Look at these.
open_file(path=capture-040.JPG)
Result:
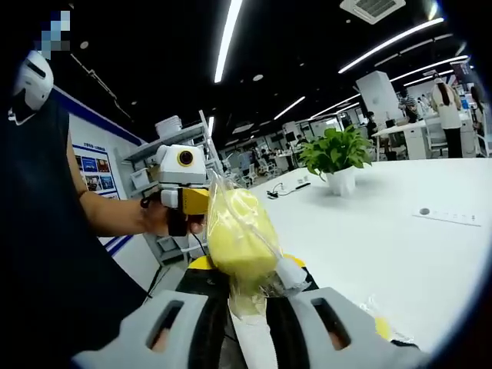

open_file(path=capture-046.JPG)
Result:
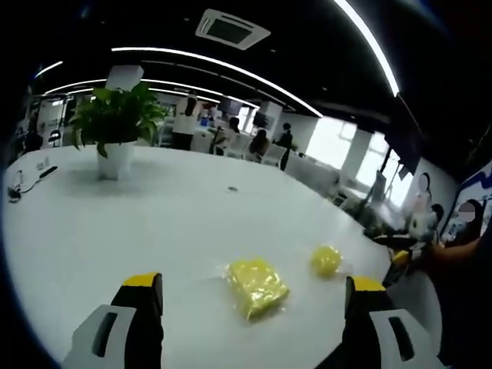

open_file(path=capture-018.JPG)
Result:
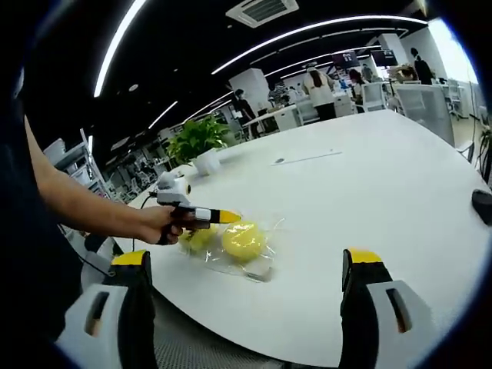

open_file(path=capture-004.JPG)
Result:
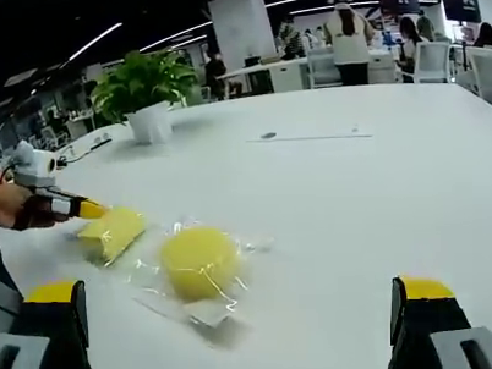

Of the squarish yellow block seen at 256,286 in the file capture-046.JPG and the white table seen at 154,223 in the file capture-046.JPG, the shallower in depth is the squarish yellow block.
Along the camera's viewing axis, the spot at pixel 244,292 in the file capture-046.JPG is 0.21 metres out.
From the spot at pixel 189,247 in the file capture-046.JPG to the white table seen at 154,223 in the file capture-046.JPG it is 0.10 metres.
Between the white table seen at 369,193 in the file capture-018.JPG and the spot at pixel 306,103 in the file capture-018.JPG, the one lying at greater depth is the spot at pixel 306,103 in the file capture-018.JPG.
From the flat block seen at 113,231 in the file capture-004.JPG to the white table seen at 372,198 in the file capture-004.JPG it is 0.36 metres.
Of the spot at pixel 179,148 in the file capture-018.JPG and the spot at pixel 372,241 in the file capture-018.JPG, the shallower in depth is the spot at pixel 372,241 in the file capture-018.JPG.
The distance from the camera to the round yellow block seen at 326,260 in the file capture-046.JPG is 0.33 metres.
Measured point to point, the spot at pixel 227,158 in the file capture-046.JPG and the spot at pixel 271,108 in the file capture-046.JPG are 5.11 metres apart.
